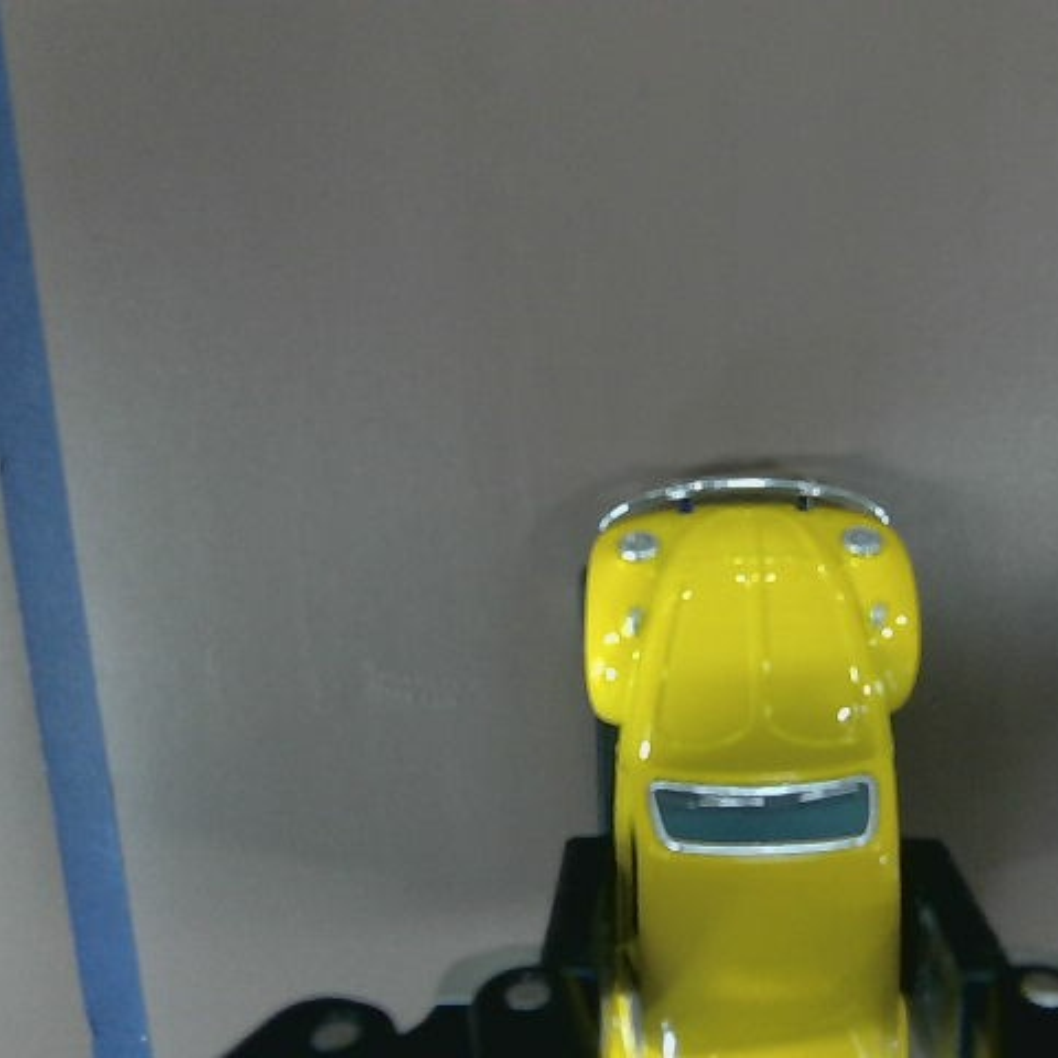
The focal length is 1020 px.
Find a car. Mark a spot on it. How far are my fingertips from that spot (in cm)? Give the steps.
Where the fingertips would meet: at (752, 898), depth ≈ 16.0 cm
Car: at (748, 600), depth ≈ 14.5 cm
Forward = object depth - fingertip depth = 14.5 - 16.0 = -1.5 cm
Right of the fingertips ≈ -0.2 cm
Down from the fingertips ≈ -4.8 cm
Total distance = √(forward² + right² + down²) = √((-1.5)² + (-0.2)² + (-4.8)²) = 5.0 cm
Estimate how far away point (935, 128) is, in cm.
15.6
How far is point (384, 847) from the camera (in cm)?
16.7
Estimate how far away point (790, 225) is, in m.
0.16
